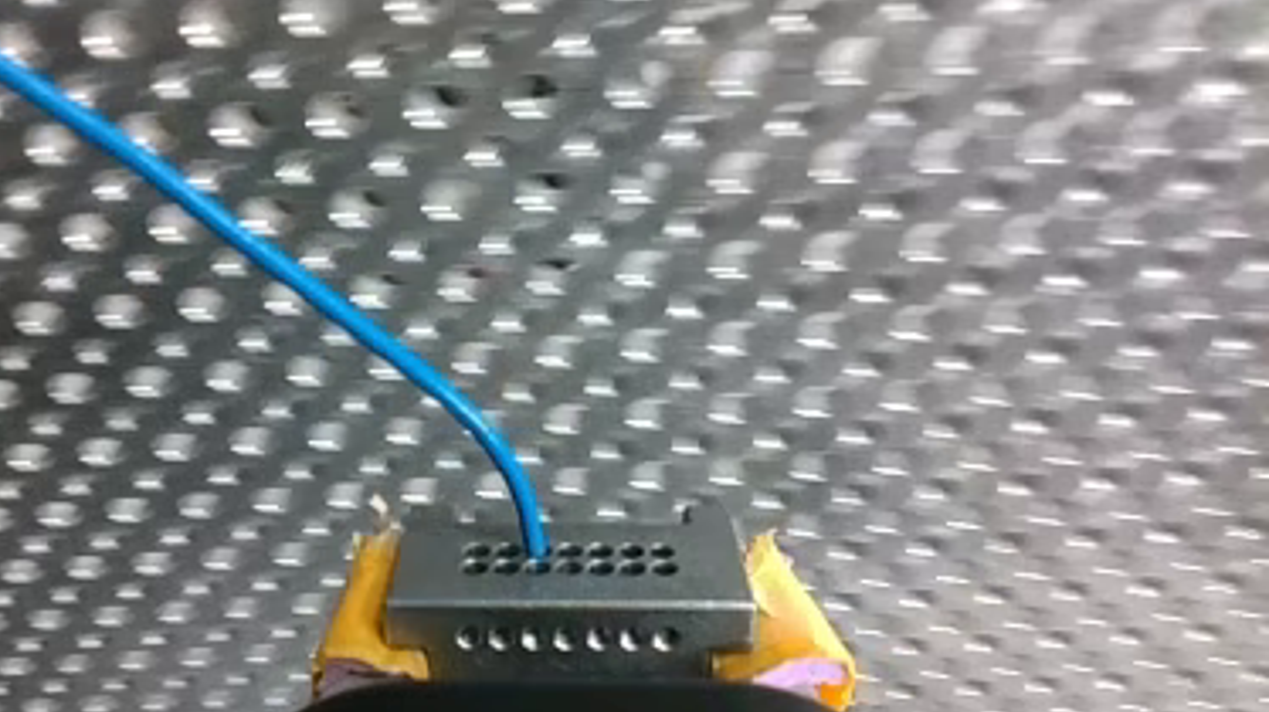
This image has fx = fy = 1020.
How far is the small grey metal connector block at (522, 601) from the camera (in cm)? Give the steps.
Real span ≈ 4.0 cm
Edges: (387, 609), (746, 589)
Apparent span = √((746 − 387)² + (609 − 589)²) = 360 px
Depth = focal length × real span ÷ apparent span = 1020 × 4.0 ÷ 360 = 11.3 cm
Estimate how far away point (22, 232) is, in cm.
22.6
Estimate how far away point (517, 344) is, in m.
0.237
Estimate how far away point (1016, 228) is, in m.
0.213
